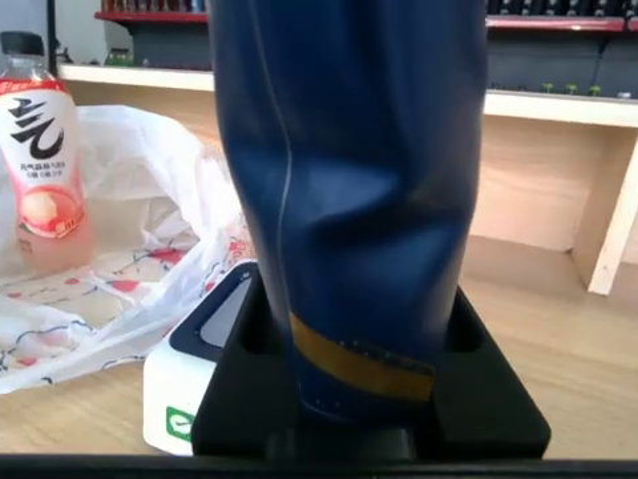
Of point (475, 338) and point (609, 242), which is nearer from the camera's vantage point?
point (475, 338)

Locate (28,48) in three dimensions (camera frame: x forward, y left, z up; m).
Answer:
(0.375, 0.255, 0.167)

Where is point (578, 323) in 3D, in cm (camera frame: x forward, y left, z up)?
(38.3, -22.8, -7.4)

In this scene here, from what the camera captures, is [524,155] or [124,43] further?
[124,43]

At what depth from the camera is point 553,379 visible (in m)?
0.315

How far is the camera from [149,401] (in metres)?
0.226

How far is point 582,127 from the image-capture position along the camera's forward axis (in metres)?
0.479

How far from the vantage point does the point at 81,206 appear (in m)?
0.432

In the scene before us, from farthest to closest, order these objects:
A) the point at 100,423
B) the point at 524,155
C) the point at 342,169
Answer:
the point at 524,155 → the point at 100,423 → the point at 342,169

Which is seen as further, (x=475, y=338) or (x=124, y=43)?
(x=124, y=43)

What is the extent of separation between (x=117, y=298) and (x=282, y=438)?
0.365 meters

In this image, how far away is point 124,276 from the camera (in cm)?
42.8

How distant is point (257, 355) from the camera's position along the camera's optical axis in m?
0.082

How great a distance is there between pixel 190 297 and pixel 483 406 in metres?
0.309

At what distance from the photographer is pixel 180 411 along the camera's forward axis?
0.218 meters

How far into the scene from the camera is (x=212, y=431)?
0.066 m

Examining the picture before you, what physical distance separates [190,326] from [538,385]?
0.243 meters

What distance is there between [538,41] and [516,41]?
0.271ft

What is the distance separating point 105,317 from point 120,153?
0.210 m

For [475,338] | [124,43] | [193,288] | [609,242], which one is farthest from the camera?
[124,43]

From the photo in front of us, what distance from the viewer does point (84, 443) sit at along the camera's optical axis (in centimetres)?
24.4

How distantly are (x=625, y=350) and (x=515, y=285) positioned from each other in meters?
0.115

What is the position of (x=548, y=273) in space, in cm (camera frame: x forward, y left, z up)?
(47.3, -24.8, -3.7)
